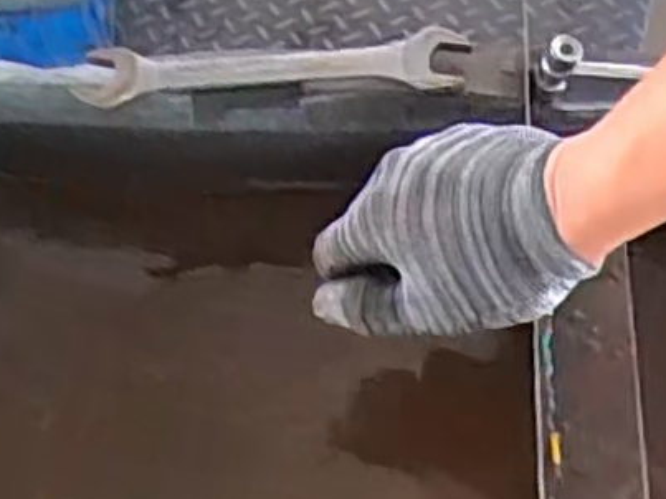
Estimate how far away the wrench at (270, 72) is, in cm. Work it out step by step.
Edges: (92, 62), (470, 42)
Real size across the line of sight ≈ 21.8 cm
Size in the image = sqrt((470 - 92)^2 + (62 - 42)^2) = 379 px
Focal length ≈ 1060 px
Depth = focal length * real size / size in the image = 1060 * 21.8 / 379 = 61.0 cm
